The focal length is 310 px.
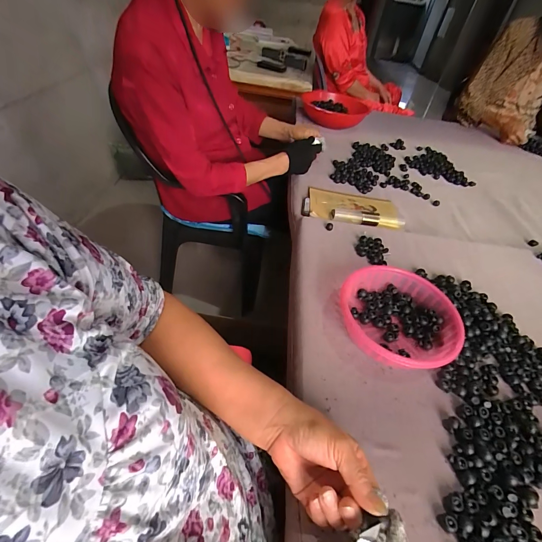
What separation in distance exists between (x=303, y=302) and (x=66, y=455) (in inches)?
15.01

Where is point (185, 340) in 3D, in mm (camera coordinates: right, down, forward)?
(-96, 78, 347)

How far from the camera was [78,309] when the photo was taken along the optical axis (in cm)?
20.4

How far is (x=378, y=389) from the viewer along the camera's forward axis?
406 millimetres

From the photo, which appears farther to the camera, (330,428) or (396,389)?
(396,389)

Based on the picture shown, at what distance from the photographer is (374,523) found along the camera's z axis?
245 mm

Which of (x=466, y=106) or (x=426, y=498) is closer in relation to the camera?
(x=426, y=498)

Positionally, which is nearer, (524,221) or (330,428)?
(330,428)

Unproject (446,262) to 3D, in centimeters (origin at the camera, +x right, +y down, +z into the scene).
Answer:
(33.5, -1.6, 58.9)

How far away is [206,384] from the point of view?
33.1 cm

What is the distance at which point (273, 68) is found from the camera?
1.786 meters

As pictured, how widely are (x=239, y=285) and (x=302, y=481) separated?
0.986m

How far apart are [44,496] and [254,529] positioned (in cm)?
24.5

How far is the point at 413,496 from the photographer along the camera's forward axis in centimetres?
32.3

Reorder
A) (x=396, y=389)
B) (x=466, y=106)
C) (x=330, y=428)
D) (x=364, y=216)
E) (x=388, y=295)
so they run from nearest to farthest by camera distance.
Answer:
(x=330, y=428) < (x=396, y=389) < (x=388, y=295) < (x=364, y=216) < (x=466, y=106)

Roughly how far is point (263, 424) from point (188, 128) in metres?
0.601

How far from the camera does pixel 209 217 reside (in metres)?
0.876

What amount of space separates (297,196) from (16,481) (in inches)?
27.75

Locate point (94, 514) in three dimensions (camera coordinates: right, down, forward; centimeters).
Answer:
(-8.8, 12.2, 15.4)

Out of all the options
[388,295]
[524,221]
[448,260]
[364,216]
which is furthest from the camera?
[524,221]

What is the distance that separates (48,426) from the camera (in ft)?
0.497

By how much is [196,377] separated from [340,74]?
1.599 m

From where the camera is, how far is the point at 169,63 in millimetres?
588
